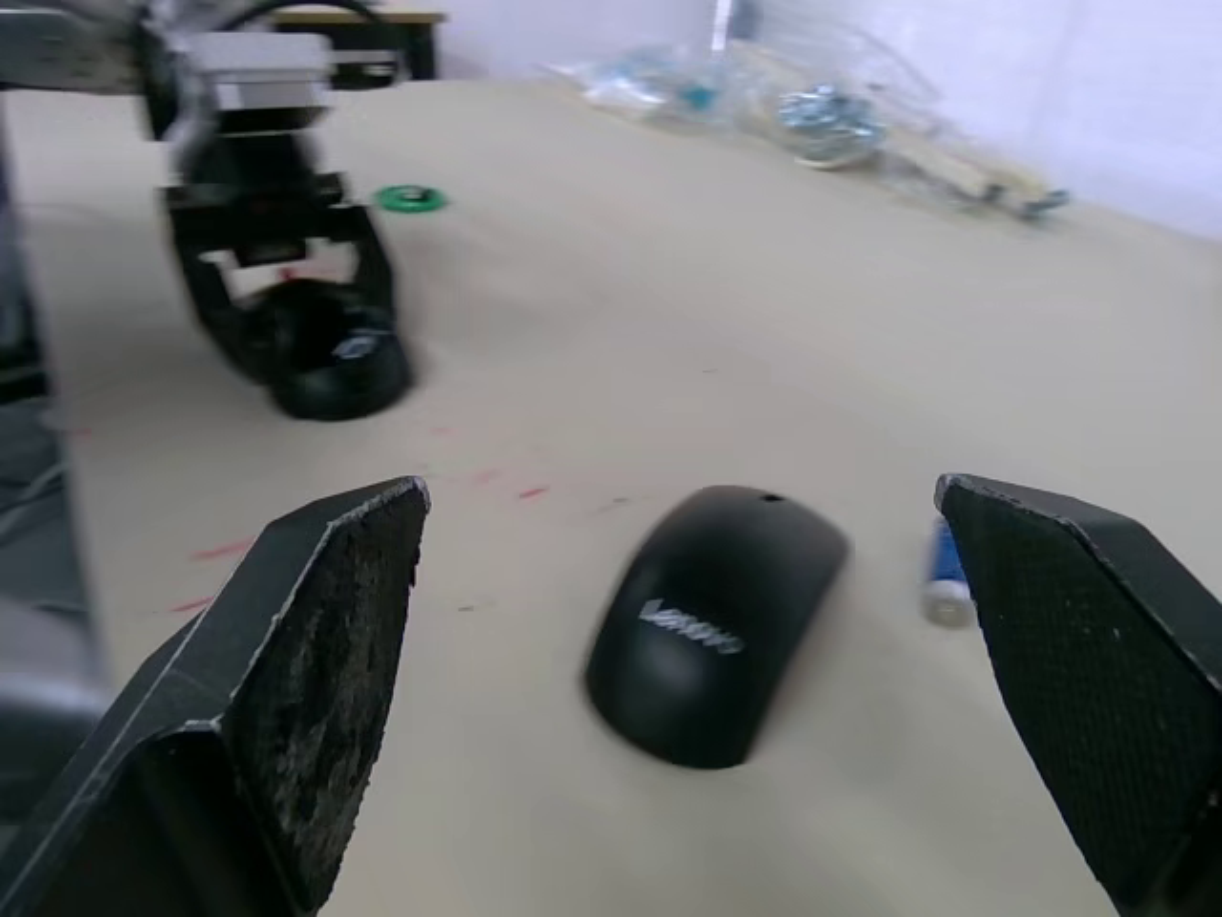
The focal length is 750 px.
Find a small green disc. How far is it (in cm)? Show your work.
Location: (405, 199)
Edge pixels: (375, 199), (445, 199)
Size in the image = 445 - 375 = 70 px
Physical size ≈ 4.8 cm
Depth = focal length × physical size / size in the image = 750 × 4.8 / 70 = 51.4 cm
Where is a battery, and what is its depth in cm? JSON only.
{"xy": [948, 602], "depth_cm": 23.0}
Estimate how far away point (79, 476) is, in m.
0.257
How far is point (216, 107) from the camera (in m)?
0.276
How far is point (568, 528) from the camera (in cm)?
25.8
